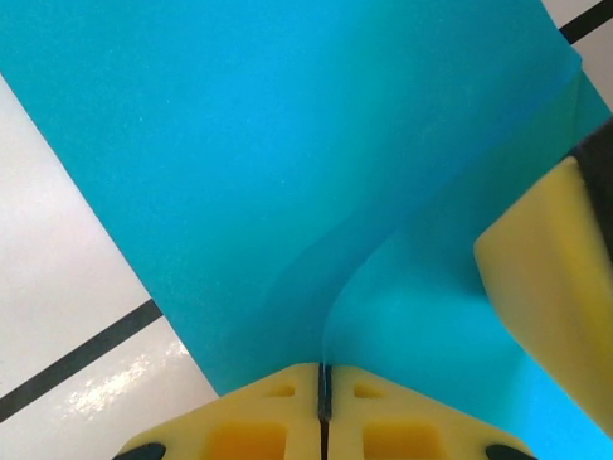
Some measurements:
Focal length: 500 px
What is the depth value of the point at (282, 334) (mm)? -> About 97 millimeters
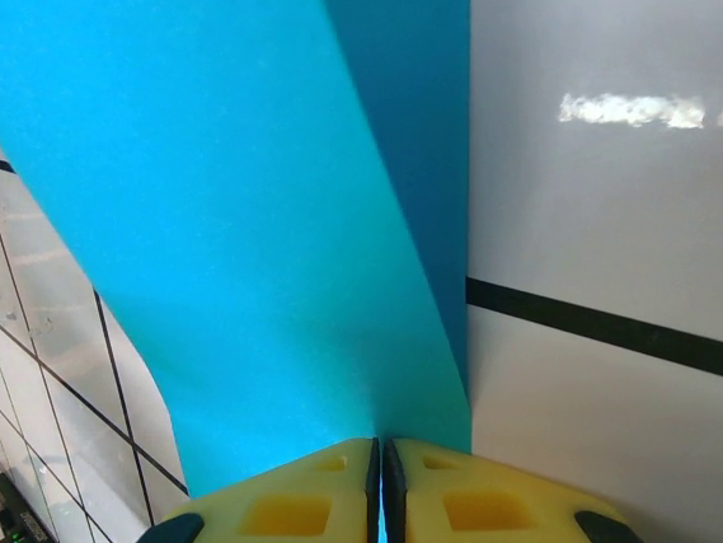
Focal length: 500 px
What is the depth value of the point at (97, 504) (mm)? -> About 266 millimeters
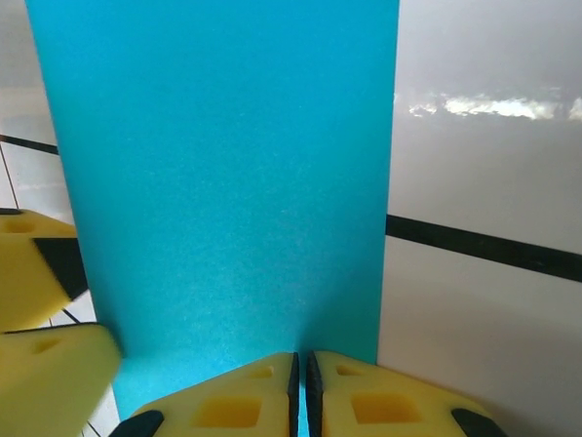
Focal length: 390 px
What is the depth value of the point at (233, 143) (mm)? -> About 78 millimeters
